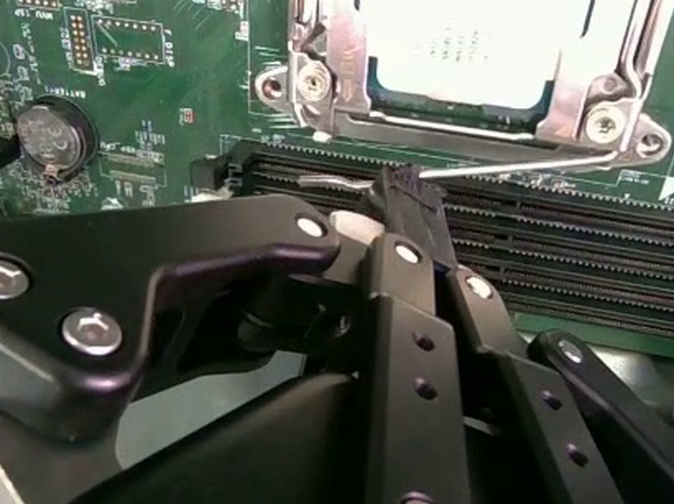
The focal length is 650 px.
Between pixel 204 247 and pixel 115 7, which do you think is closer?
pixel 204 247

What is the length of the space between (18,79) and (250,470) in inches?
6.35

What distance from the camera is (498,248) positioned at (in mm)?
175

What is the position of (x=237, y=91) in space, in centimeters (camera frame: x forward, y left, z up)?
(17.2, 2.6, 4.3)

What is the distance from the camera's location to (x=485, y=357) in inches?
4.13

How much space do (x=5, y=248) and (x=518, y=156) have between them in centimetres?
11.9

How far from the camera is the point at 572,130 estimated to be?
0.492 feet

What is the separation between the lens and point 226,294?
0.107 meters

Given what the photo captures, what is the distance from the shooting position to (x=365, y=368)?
0.089 m

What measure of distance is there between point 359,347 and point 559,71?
0.276 ft

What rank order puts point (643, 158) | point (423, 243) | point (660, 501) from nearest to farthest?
point (660, 501) → point (423, 243) → point (643, 158)

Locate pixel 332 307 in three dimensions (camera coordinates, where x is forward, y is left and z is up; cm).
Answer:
(11.4, 0.1, -1.0)

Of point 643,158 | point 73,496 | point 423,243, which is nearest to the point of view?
point 73,496

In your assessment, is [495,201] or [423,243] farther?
[495,201]

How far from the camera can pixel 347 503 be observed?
69mm

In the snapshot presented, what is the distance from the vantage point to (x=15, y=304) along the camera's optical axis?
7.2cm

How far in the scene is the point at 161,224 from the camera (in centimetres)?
9.7

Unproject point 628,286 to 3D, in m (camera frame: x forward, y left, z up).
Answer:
(0.171, -0.078, -0.009)

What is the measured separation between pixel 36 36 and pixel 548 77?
0.445 ft

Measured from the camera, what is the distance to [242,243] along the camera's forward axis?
0.332 ft

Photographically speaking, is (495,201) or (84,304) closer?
(84,304)

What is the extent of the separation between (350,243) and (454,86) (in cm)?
5.2

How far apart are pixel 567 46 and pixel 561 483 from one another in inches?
3.90
